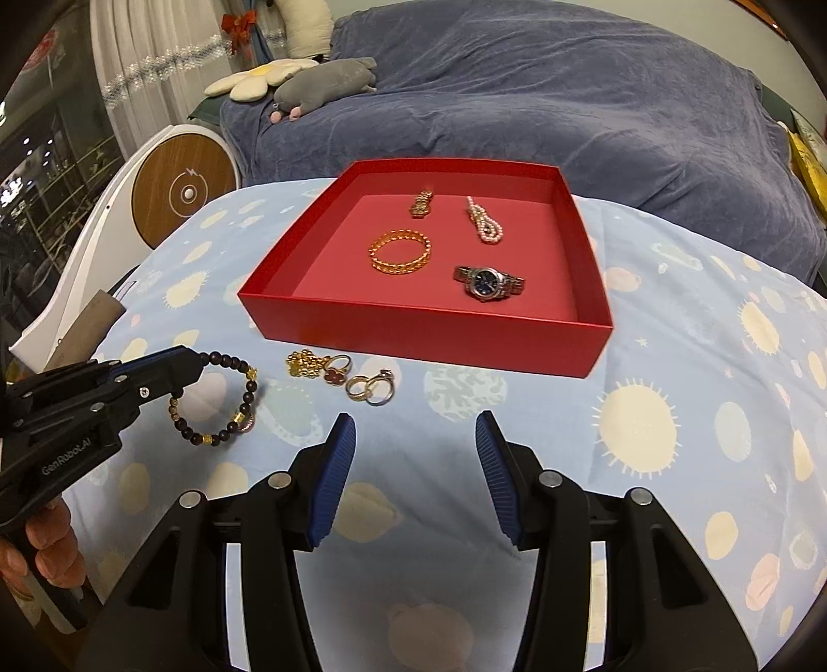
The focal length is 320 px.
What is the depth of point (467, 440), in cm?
16.9
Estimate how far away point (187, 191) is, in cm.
79.4
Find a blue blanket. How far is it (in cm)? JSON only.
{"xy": [647, 122], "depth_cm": 61.0}
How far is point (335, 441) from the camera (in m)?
0.099
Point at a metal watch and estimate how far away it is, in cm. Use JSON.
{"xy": [484, 283], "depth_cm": 22.8}
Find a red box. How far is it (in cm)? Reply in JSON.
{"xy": [561, 330], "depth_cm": 15.5}
